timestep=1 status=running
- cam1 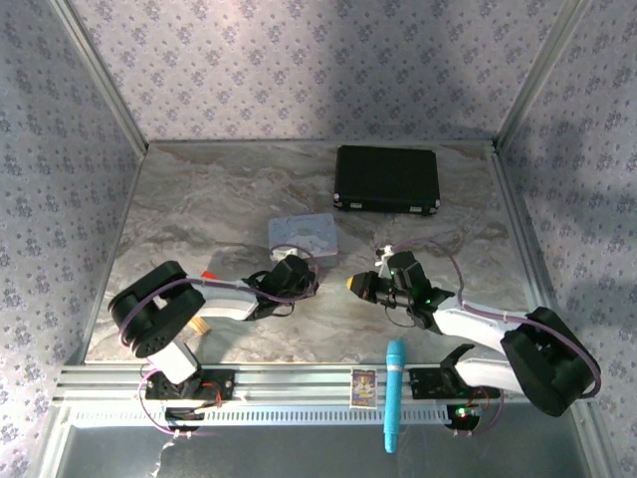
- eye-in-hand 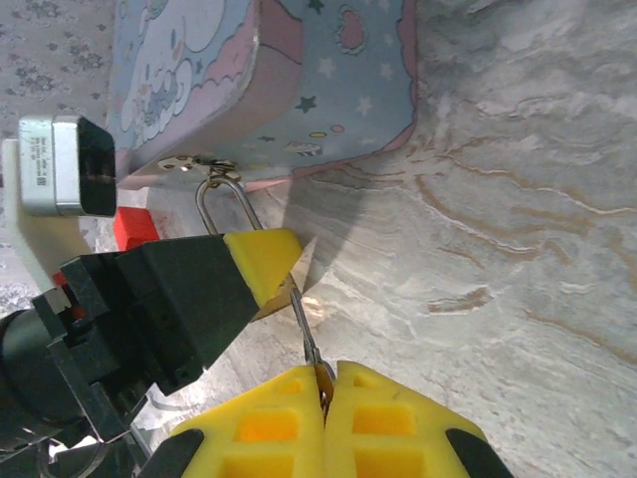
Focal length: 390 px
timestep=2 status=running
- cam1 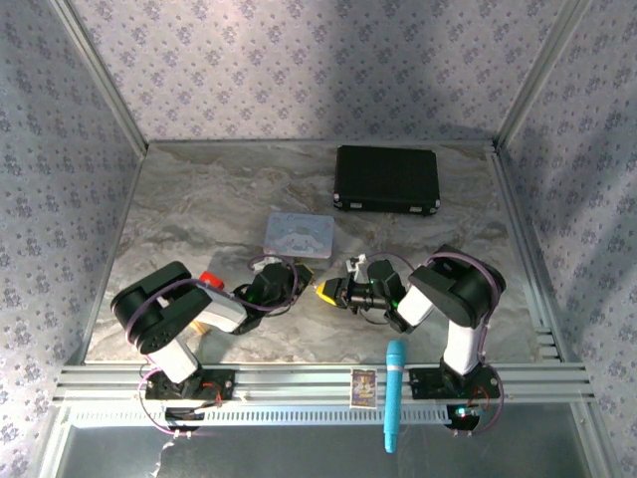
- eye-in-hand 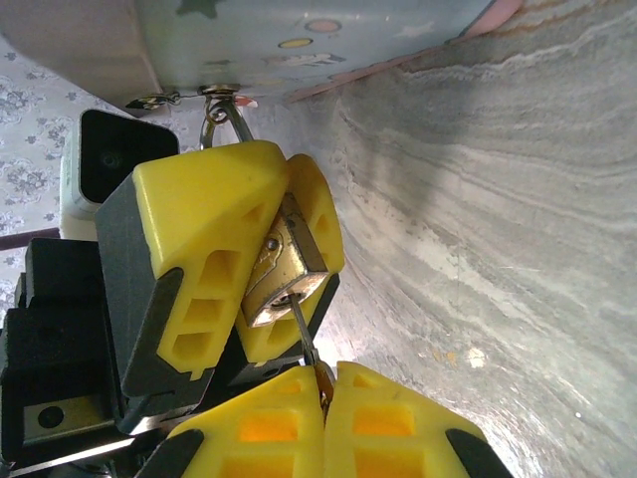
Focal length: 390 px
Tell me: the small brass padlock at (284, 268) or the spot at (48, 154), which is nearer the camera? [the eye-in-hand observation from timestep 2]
The small brass padlock at (284, 268)
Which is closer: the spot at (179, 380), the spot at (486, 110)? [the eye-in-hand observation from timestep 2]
The spot at (486, 110)
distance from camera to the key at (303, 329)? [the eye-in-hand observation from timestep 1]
15.9 centimeters
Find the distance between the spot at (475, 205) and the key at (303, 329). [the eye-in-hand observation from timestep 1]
8.1 centimeters
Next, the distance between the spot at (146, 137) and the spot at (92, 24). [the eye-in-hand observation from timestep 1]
62.8 centimeters
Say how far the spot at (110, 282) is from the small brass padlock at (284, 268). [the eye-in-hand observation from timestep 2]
4.6 centimeters
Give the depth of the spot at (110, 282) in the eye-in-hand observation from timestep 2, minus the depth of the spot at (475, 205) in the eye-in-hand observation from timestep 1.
-3.2 centimeters
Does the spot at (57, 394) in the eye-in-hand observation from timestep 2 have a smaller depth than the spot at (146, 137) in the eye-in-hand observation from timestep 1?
Yes
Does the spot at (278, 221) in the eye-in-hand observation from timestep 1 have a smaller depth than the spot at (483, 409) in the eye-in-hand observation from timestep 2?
No
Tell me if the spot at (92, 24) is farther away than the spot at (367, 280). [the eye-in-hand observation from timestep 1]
Yes
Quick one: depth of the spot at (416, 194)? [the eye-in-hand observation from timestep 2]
10.3 centimeters
